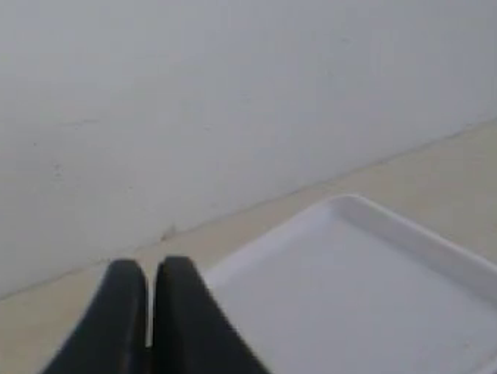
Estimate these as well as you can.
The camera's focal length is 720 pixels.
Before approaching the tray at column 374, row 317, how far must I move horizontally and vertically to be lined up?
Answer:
Shift it 15.2 centimetres to the right and 22.6 centimetres down.
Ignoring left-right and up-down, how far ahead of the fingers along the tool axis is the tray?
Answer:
Something like 30.9 centimetres.
